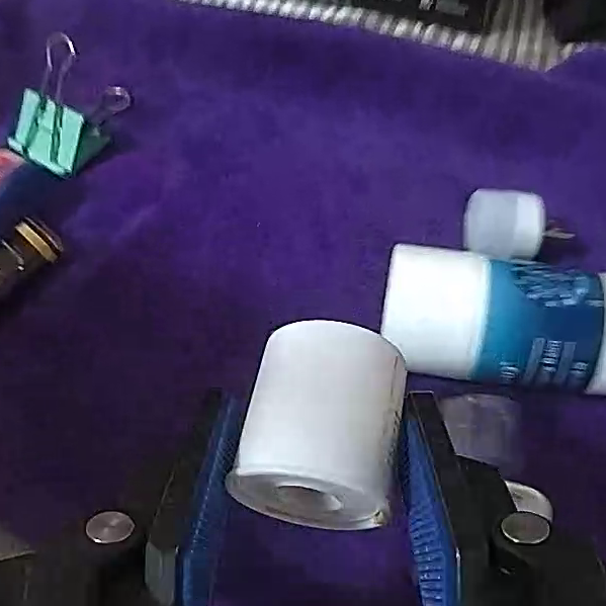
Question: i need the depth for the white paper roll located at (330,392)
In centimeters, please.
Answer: About 11 centimeters.

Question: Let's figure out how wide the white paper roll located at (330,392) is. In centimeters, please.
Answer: About 3 centimeters.

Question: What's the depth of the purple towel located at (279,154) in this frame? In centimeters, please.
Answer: About 24 centimeters.

